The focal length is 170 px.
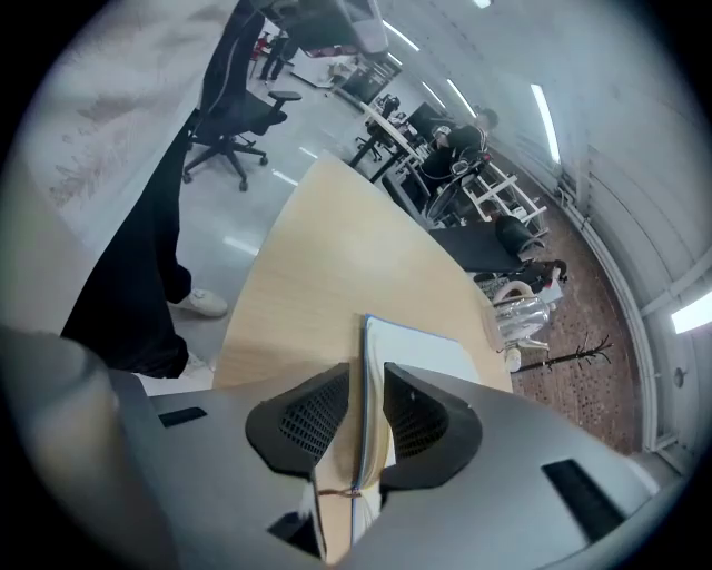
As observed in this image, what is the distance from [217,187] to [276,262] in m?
1.19

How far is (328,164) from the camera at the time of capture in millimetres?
254

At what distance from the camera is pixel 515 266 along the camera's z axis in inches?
20.75

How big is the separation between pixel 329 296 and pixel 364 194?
8.48 inches

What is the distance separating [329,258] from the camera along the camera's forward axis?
17.0 centimetres

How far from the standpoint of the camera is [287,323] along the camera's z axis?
0.12 meters

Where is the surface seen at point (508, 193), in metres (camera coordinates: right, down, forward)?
(2.913, -1.804, 2.459)

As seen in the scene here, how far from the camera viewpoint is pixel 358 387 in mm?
132

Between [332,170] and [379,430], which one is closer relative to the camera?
[379,430]

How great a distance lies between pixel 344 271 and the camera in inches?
6.94

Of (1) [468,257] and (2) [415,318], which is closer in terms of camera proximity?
(2) [415,318]

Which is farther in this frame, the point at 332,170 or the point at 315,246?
the point at 332,170

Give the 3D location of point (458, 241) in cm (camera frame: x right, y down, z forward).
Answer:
(49.8, -22.1, 78.8)

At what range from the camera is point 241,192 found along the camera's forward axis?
2.825 ft

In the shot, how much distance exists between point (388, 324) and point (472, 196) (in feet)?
13.46

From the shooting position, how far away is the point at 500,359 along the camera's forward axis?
1.635 ft

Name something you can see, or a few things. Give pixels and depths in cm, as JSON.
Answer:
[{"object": "notebook", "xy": [423, 350], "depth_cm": 19.7}]

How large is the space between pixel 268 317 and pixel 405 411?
10.9cm
